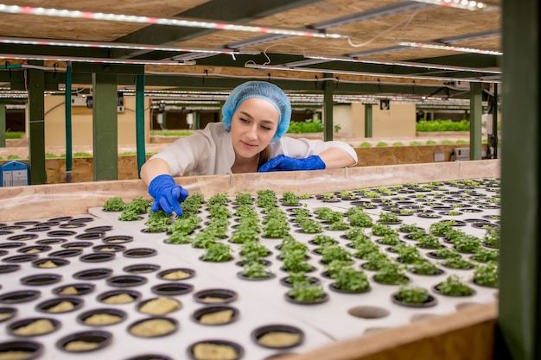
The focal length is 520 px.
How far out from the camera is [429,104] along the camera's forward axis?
15.0 metres

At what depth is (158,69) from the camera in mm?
5805

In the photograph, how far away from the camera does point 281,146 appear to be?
4660 mm

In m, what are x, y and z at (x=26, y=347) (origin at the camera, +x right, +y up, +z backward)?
(-0.61, -0.42, -1.31)

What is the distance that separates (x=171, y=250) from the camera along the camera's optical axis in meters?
2.25

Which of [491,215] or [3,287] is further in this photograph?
[491,215]

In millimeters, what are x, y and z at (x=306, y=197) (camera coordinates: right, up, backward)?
(263, -127, -3816)

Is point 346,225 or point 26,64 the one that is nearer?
point 346,225

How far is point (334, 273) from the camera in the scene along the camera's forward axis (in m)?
1.84

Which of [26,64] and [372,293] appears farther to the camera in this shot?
[26,64]

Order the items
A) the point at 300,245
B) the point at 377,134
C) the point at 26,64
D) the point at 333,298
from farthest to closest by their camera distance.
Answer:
1. the point at 377,134
2. the point at 26,64
3. the point at 300,245
4. the point at 333,298

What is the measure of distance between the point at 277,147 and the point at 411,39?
168cm

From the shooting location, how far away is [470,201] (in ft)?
11.8

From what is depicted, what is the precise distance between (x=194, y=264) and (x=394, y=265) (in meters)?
0.76

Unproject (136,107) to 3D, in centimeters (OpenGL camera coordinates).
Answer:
(-116, 63, -451)

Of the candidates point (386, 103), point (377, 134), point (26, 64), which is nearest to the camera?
point (26, 64)

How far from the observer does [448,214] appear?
3102mm

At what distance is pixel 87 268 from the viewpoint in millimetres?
1975

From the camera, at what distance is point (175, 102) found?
12523 millimetres

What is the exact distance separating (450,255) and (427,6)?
1058 mm

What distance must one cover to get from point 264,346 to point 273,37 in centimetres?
217

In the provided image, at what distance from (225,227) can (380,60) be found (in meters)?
2.26

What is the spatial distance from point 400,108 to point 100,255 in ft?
50.4
